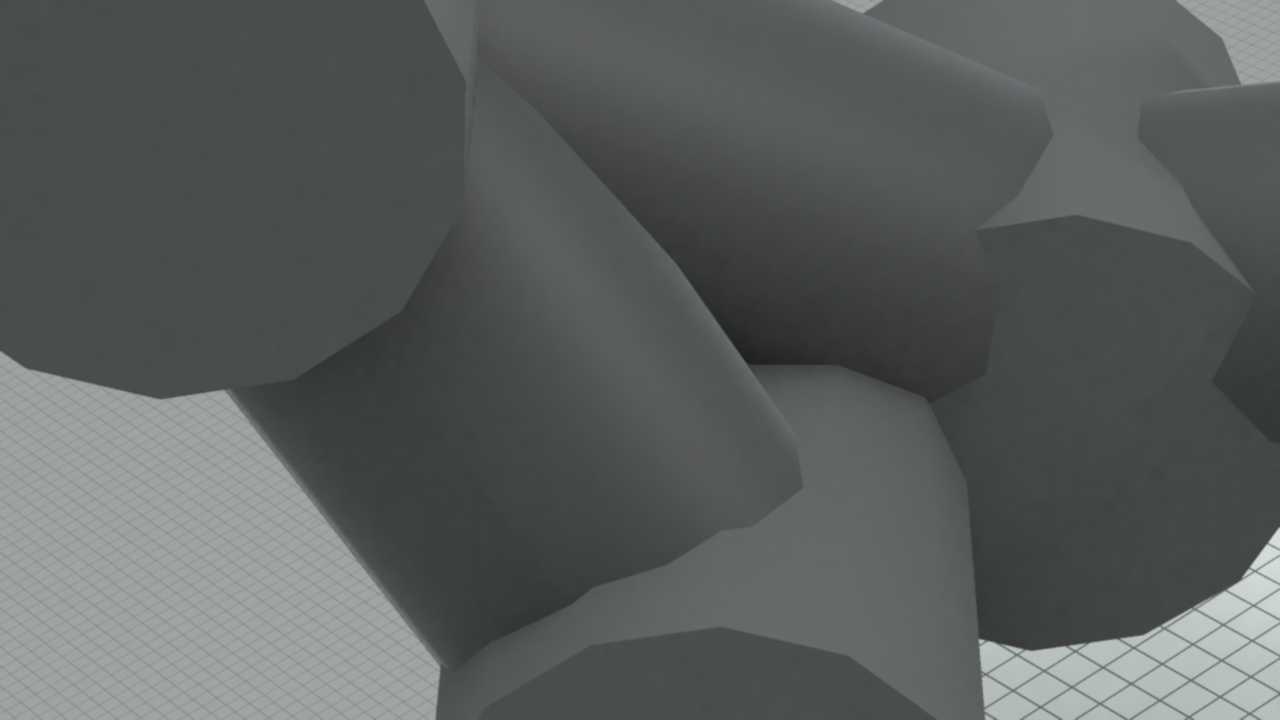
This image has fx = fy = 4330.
### Which has more distance from the camera: point x=1275, y=551 or point x=36, y=574?
Point x=36, y=574 lies farther out.

### Which is closer: point x=349, y=312, point x=996, y=417?
Point x=349, y=312.

### How far does the camera sit from point x=805, y=706 in inches?
It's 30.1 inches away.

### How much distance separates the camera from point x=690, y=608 in inches?
Roughly 30.0 inches.

### Need depth of point x=76, y=385 from the camera. [inches]
Maybe 98.7 inches.

